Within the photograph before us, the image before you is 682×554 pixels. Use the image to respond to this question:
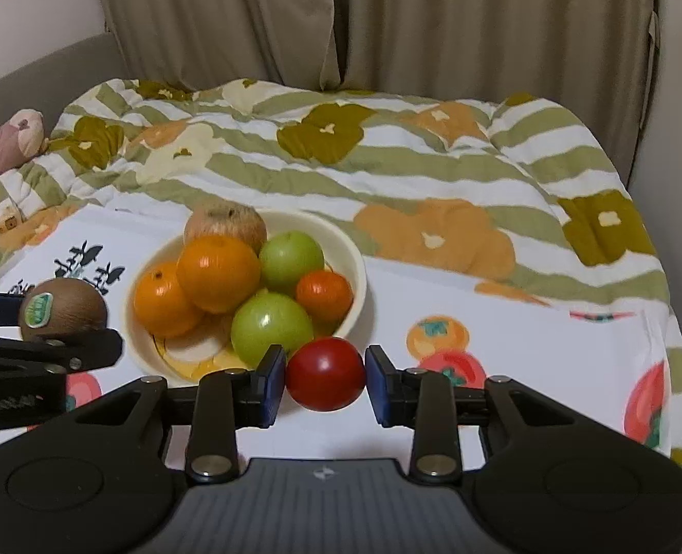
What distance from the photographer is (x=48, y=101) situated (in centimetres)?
100.8

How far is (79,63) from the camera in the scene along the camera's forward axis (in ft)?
3.641

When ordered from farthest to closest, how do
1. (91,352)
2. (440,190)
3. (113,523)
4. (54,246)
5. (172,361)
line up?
(440,190) → (54,246) → (172,361) → (91,352) → (113,523)

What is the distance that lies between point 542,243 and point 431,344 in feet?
1.398

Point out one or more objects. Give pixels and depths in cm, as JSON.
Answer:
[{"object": "small red tomato", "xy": [326, 373], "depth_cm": 13.1}]

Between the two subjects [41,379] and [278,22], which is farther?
[278,22]

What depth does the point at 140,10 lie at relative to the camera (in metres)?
1.177

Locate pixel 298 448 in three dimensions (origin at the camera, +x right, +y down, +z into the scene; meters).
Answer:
(-0.026, 0.110, 0.225)

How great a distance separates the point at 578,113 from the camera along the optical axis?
1.015 meters

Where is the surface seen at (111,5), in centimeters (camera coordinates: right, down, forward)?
(-102.9, -123.0, 117.3)

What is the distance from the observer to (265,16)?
1.062 m

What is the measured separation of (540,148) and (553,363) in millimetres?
740

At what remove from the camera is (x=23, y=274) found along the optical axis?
363 mm

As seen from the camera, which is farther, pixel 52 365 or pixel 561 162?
pixel 561 162

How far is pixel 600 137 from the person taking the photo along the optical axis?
1.030 metres

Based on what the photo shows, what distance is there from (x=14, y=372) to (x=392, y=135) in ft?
2.696

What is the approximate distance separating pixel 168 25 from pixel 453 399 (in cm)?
172.6

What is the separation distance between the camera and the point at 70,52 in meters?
1.053
